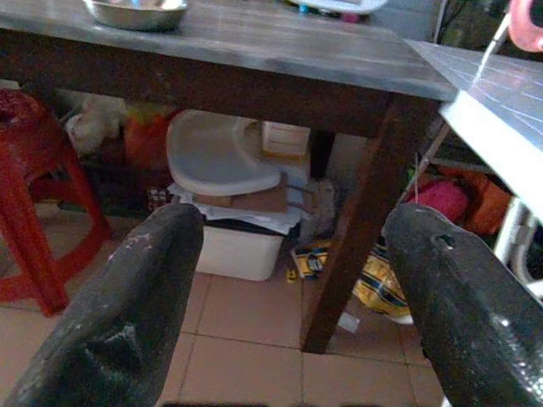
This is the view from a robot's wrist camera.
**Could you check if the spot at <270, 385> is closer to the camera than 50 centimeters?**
No.

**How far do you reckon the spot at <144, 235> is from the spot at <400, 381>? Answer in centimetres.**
93.6

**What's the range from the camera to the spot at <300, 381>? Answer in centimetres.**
80.5

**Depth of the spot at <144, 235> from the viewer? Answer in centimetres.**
7.5

